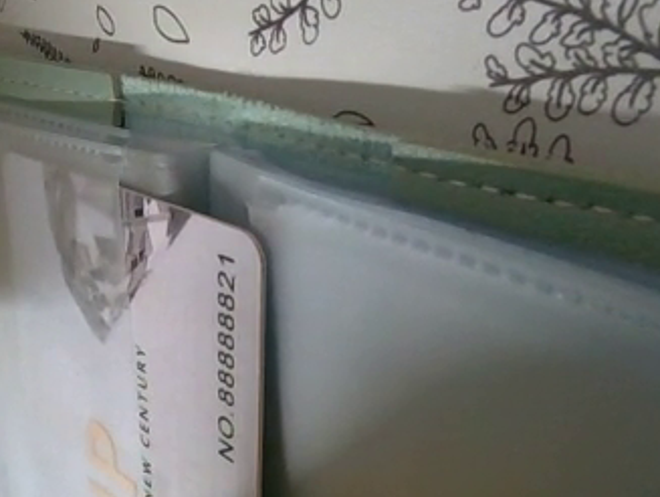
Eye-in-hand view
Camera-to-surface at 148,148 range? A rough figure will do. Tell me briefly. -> Approximately 9 centimetres.
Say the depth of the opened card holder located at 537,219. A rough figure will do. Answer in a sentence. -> It's 7 centimetres away.
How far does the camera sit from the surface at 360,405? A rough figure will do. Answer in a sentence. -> The camera is 8 centimetres from the surface at 360,405.
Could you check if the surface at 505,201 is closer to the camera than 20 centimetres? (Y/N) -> Y.
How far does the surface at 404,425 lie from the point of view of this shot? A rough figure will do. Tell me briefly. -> Roughly 7 centimetres.
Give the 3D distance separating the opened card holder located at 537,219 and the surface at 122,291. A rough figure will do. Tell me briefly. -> About 5 centimetres apart.
